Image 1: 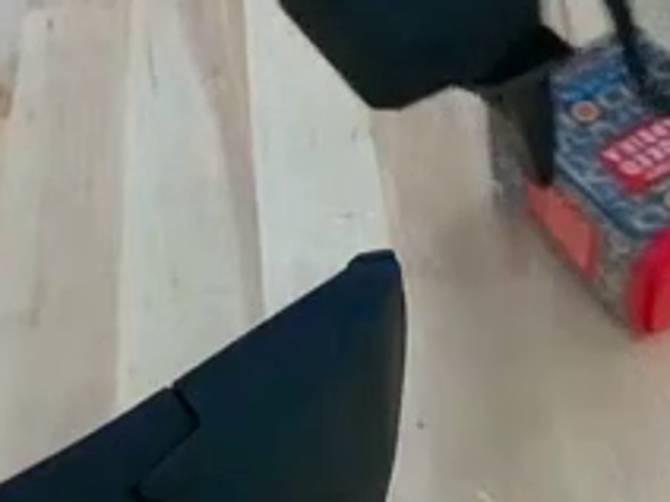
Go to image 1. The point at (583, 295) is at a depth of 329 mm.
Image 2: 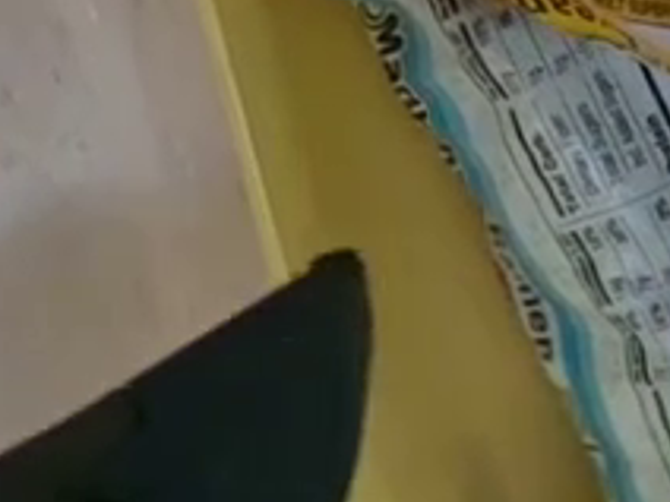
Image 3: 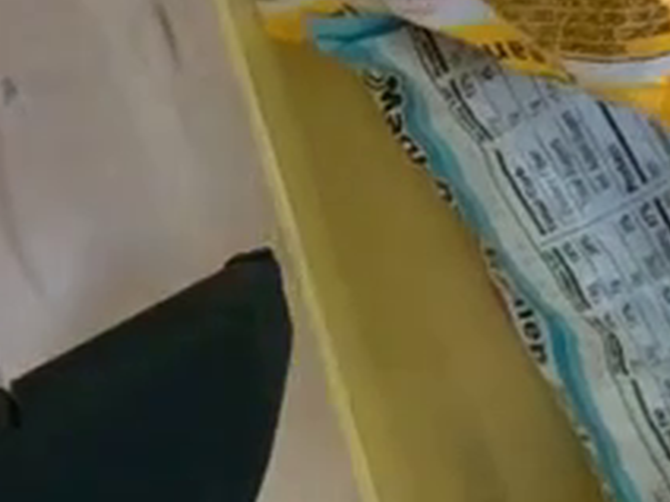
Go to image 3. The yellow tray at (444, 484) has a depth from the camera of 225 mm.
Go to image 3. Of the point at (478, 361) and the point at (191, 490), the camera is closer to the point at (191, 490).
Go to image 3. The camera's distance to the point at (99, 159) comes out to 223 mm.
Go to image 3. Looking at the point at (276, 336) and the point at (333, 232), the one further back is the point at (333, 232).
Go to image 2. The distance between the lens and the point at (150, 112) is 188 mm.
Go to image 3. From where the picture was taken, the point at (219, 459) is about 94 mm away.
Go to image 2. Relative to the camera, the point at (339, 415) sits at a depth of 95 mm.
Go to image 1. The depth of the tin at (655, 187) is 299 mm.
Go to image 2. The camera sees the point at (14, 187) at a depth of 188 mm.
